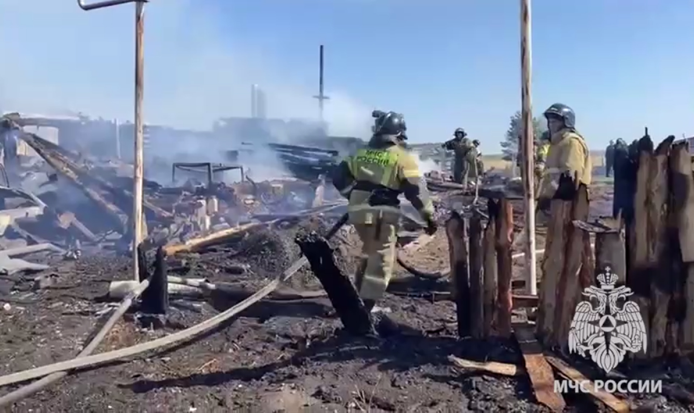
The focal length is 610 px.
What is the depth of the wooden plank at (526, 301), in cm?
502.3
